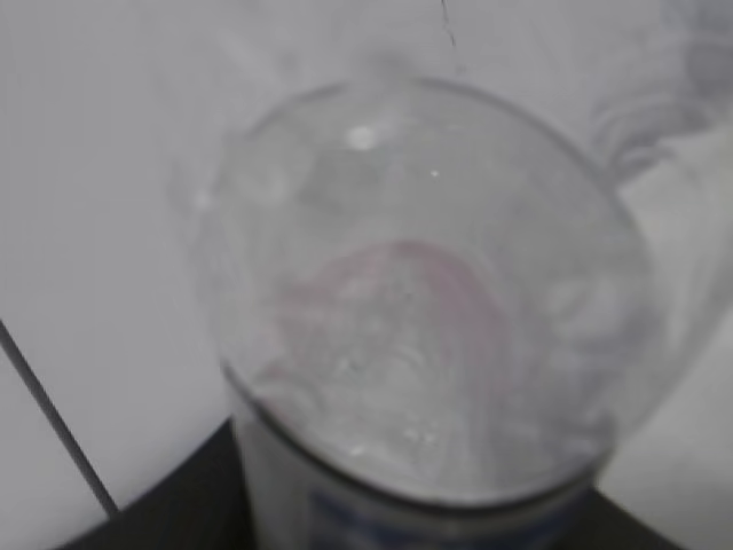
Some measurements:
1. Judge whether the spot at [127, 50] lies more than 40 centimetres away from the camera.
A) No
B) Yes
A) No
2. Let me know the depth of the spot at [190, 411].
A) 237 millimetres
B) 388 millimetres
B) 388 millimetres
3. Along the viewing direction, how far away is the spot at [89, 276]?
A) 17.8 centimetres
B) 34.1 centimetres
B) 34.1 centimetres
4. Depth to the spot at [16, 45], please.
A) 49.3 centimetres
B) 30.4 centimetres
B) 30.4 centimetres
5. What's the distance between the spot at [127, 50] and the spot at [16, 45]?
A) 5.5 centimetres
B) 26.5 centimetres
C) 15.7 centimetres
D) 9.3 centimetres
A) 5.5 centimetres
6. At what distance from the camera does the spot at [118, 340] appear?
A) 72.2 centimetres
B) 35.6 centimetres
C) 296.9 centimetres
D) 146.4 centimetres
B) 35.6 centimetres
